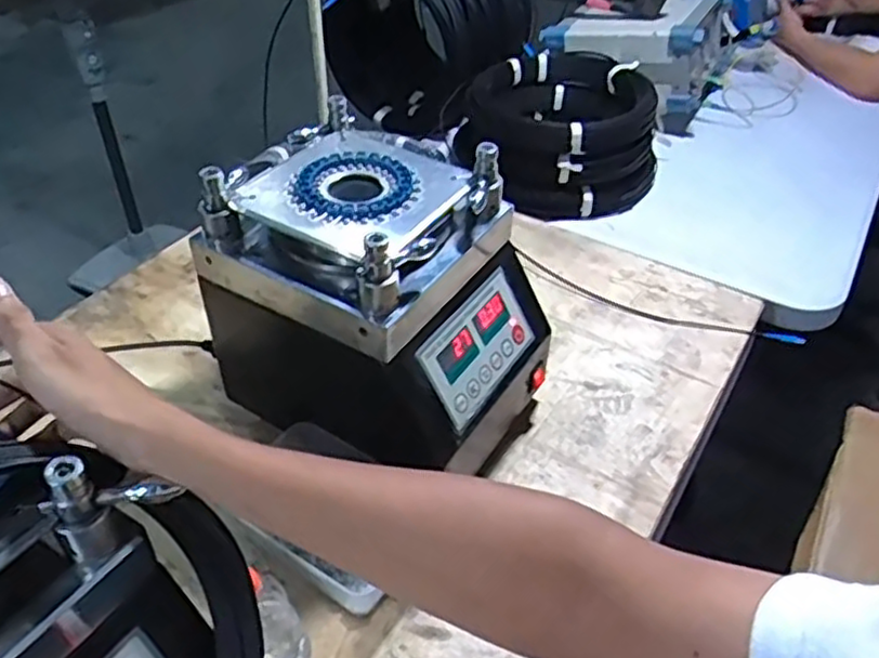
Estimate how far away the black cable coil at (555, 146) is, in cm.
122.0
